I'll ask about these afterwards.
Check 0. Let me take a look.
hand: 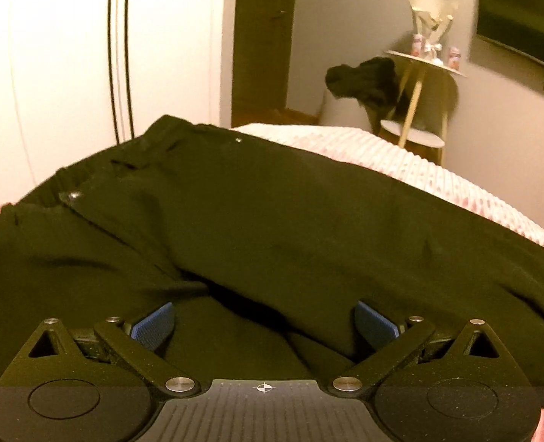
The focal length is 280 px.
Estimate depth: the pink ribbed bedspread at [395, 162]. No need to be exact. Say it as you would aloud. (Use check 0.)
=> four hundred twelve millimetres
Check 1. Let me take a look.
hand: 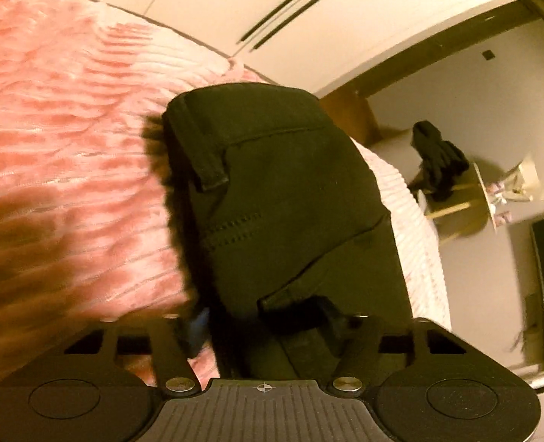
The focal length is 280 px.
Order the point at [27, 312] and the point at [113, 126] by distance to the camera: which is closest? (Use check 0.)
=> the point at [27, 312]
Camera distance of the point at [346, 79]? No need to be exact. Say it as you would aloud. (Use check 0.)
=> one thousand five hundred eighty millimetres
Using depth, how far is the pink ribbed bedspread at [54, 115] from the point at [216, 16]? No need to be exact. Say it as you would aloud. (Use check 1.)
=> nine hundred sixty-nine millimetres
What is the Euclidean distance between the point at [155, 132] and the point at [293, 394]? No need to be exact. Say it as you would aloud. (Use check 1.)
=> one hundred fifty-eight millimetres
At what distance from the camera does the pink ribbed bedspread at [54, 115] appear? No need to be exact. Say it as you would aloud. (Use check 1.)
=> one hundred ten millimetres
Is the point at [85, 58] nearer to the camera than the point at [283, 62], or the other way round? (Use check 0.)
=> the point at [85, 58]
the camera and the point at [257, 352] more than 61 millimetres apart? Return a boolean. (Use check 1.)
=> true
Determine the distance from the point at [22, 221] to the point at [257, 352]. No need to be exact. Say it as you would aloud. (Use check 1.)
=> one hundred twenty-seven millimetres
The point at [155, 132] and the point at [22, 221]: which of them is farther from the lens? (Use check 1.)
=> the point at [155, 132]
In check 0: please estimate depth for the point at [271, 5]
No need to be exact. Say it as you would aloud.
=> two thousand one hundred fifty-eight millimetres
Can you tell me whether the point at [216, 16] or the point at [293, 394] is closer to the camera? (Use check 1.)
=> the point at [293, 394]
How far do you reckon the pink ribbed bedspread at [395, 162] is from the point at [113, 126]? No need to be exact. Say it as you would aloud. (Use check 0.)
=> one thousand forty millimetres
